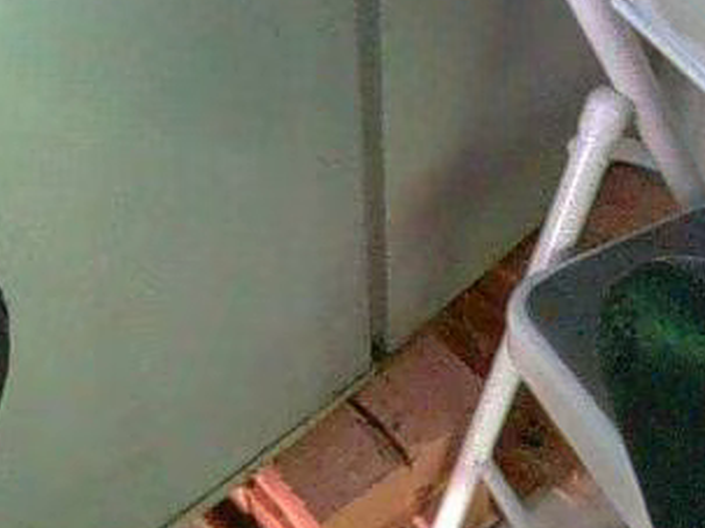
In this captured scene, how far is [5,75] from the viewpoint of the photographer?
419 millimetres

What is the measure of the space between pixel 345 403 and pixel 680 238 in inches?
12.92

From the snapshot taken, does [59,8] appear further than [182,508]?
No

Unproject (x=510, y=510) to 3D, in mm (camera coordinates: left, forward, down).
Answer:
(-117, 729, 185)

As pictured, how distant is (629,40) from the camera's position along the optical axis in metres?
0.480

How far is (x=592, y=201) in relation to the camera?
0.570 m

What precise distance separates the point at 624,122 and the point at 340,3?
0.173 meters

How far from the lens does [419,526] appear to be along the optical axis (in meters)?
0.815

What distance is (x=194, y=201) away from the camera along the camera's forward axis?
54.8 centimetres

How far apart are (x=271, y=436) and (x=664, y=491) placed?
0.656 m

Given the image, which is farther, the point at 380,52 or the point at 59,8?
the point at 380,52

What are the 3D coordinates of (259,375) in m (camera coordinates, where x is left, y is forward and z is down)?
(0.069, 0.687, 0.081)

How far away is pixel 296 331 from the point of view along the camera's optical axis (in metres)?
0.691

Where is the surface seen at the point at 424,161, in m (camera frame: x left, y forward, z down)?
(-0.051, 0.692, -0.074)

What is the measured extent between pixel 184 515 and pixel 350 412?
0.536 ft

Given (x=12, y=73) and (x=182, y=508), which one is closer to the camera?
(x=12, y=73)

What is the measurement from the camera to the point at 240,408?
0.691m

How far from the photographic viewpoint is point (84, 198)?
0.487 metres

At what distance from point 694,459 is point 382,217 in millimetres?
608

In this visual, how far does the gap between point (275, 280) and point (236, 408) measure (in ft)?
0.358

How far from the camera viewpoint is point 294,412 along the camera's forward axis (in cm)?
74.2
